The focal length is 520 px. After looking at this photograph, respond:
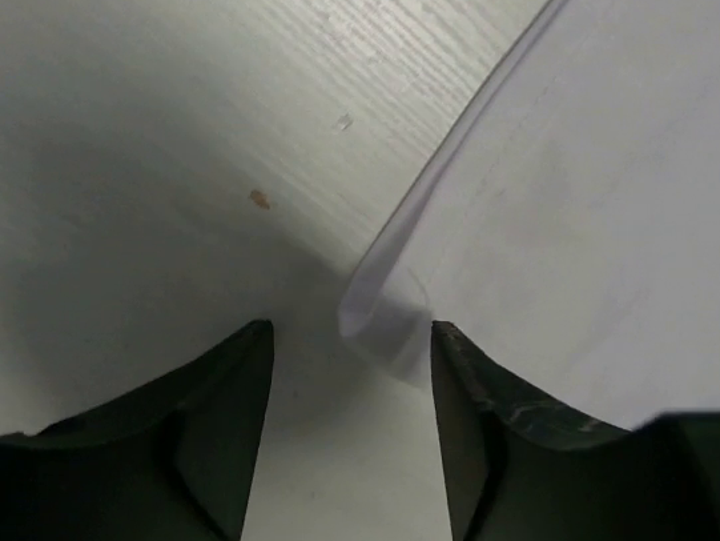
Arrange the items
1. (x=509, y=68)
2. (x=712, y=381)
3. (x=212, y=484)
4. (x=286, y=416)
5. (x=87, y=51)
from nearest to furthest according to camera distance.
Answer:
(x=212, y=484) < (x=87, y=51) < (x=509, y=68) < (x=286, y=416) < (x=712, y=381)

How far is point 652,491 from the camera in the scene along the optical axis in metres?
0.036

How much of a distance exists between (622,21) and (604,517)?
0.462 feet

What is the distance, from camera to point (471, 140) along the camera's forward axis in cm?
14.3

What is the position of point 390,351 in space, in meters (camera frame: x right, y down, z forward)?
(0.010, 0.025, 0.164)

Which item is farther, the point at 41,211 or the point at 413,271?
the point at 413,271

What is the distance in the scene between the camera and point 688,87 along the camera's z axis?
152 mm

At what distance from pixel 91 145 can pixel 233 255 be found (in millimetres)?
42

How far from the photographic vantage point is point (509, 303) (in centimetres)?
16.7

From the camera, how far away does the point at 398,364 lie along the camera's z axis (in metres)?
0.166

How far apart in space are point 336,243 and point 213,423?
0.066 m

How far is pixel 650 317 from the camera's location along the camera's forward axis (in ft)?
0.602

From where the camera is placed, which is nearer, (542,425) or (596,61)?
(542,425)

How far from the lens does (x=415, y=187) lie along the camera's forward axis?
145mm

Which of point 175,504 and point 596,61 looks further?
point 596,61

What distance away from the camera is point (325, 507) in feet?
0.599

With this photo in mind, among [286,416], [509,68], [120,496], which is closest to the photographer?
[120,496]

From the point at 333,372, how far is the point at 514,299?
62mm

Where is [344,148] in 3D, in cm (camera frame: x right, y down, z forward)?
(-0.4, -3.2, 13.6)

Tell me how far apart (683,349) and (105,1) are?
0.702ft

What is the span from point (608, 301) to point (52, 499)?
0.559 ft

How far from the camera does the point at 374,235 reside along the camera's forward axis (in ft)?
0.484

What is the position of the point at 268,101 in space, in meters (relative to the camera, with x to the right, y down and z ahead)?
(-0.022, -0.041, 0.128)
